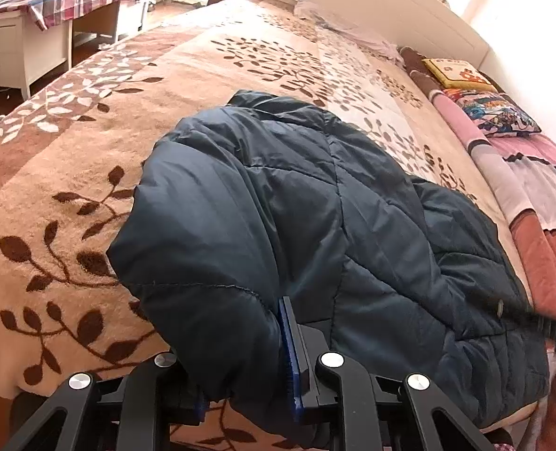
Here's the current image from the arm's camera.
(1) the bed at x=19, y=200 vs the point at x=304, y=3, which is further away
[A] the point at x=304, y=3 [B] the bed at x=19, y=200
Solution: A
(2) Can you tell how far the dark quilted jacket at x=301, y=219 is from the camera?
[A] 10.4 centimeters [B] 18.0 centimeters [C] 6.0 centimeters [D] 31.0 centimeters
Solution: B
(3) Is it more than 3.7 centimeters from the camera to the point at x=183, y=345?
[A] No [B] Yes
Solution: B
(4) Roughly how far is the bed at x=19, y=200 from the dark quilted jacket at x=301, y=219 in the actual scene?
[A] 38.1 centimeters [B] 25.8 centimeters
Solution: B
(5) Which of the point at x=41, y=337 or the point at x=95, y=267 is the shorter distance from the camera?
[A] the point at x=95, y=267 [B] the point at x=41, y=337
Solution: B
